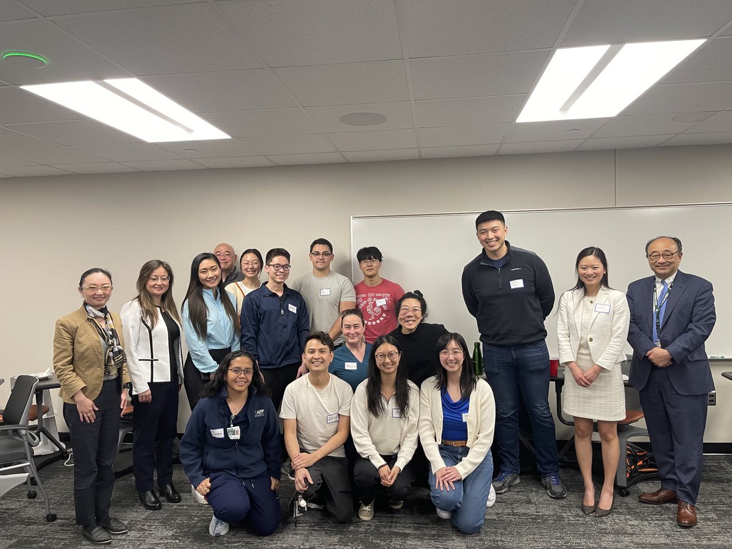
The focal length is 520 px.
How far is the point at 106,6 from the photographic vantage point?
177 centimetres

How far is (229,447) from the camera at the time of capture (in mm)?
2873

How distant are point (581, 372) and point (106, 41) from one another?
285 cm

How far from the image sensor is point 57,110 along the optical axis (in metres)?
2.84

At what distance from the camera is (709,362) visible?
4047 millimetres

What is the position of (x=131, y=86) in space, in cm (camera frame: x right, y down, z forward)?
(-119, -96, 262)

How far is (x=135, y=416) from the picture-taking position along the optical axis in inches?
120

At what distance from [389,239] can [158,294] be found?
198 cm

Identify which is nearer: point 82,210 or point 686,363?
point 686,363

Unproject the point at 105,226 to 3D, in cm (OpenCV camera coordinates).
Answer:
(-237, -44, 470)

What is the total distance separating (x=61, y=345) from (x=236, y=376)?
0.87 meters

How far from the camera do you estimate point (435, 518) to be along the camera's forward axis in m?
2.94

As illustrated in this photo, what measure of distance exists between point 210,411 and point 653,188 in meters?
3.70

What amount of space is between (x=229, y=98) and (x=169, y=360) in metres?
1.55

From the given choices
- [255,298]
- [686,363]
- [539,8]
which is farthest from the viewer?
[255,298]

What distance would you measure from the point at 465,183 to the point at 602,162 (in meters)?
1.10

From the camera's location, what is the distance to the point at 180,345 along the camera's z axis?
3230mm

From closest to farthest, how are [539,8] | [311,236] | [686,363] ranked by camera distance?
[539,8] < [686,363] < [311,236]

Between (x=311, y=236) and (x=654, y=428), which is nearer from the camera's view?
(x=654, y=428)

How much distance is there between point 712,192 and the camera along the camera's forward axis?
4.07 m

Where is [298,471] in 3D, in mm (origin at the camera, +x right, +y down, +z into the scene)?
(-373, 1090, 2859)

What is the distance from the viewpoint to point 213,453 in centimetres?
287

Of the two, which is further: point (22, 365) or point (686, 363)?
point (22, 365)
